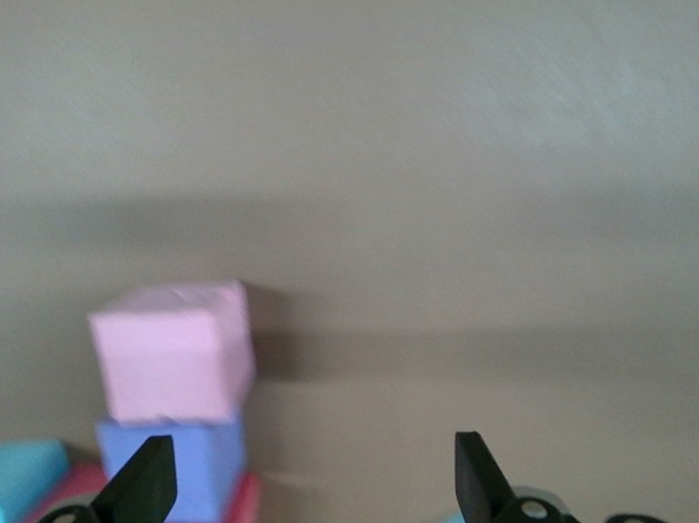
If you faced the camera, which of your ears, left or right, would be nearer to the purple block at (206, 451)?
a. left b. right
b.

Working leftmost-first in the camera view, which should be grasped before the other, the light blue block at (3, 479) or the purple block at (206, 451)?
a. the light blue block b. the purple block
a.

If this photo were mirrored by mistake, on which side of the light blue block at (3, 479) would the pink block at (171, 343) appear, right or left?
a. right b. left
b.

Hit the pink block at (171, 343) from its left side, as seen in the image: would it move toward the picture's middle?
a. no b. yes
b.

